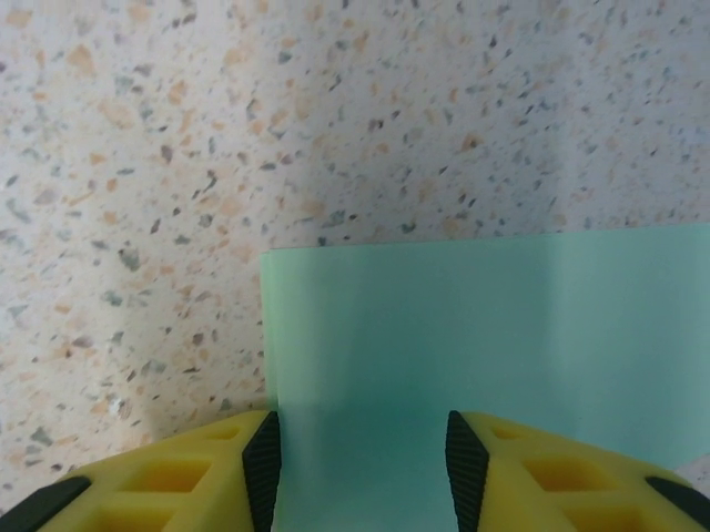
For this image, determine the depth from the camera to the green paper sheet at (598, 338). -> Around 13.5 centimeters.
